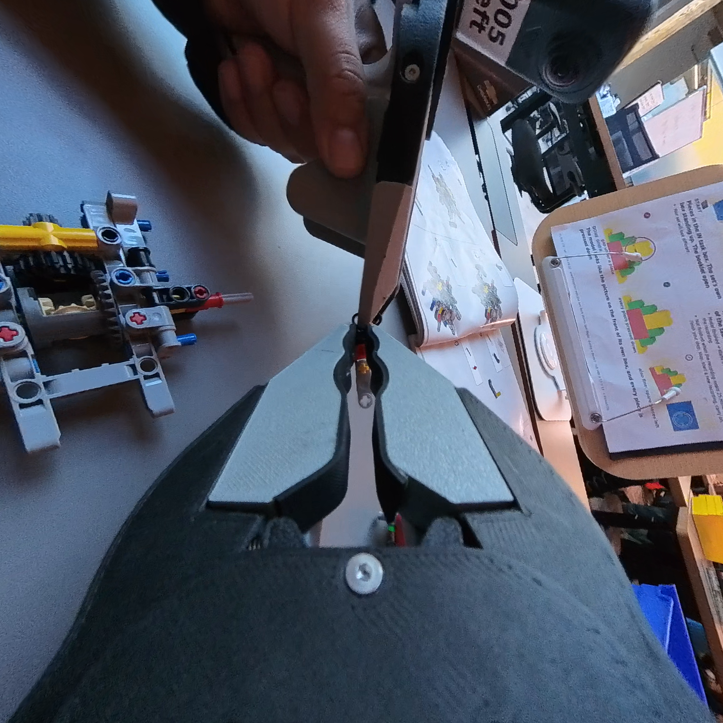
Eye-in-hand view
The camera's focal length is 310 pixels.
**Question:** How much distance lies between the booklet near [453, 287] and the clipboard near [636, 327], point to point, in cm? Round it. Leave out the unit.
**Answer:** 24

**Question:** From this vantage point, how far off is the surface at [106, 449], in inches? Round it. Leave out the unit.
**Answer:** 5

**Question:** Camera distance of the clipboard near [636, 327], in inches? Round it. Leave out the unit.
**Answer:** 14

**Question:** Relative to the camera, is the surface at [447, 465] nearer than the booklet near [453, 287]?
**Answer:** yes

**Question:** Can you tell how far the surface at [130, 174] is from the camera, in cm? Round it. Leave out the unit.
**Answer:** 15

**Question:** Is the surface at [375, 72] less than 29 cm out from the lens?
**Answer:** yes

